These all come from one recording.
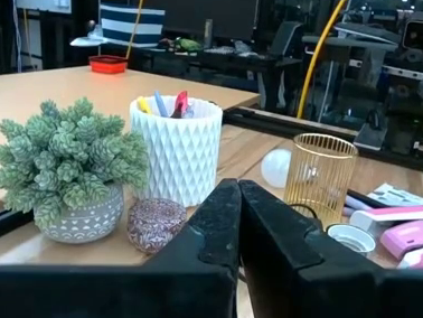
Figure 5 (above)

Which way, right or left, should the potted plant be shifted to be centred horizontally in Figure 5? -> right
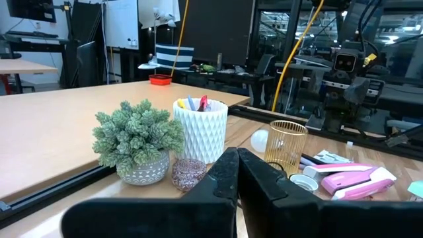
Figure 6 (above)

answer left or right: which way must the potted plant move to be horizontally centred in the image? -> right
